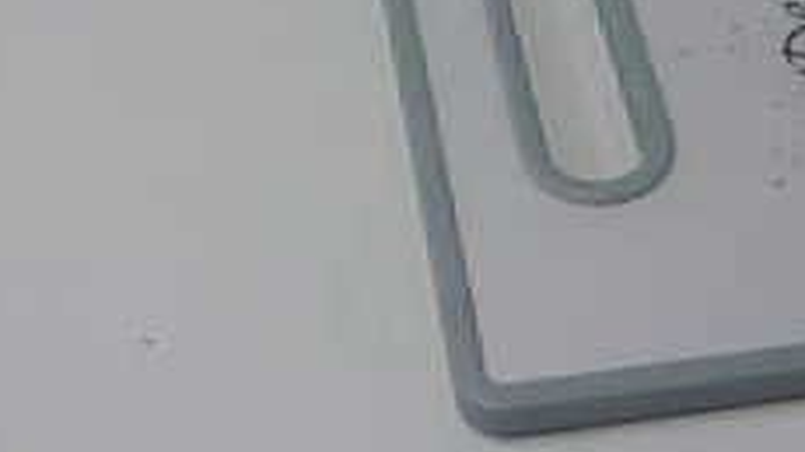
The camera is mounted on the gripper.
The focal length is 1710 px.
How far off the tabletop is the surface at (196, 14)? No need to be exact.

0.00 meters

